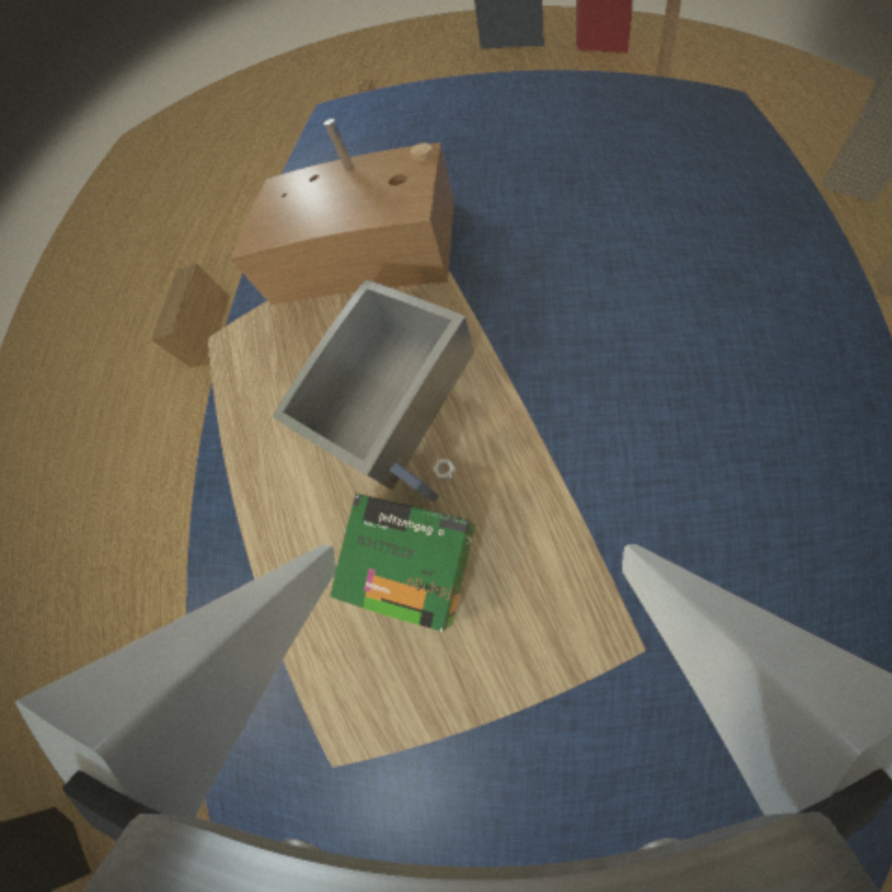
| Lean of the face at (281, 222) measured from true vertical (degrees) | 90° |
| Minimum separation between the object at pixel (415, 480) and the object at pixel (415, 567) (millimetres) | 8 mm |
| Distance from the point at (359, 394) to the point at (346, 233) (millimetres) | 125 mm |
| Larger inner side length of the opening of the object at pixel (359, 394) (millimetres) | 108 mm |
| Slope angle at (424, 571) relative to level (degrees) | 0° |
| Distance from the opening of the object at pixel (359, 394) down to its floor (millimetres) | 44 mm |
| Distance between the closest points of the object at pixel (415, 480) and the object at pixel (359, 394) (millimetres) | 11 mm |
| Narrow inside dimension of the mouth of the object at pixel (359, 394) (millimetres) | 73 mm |
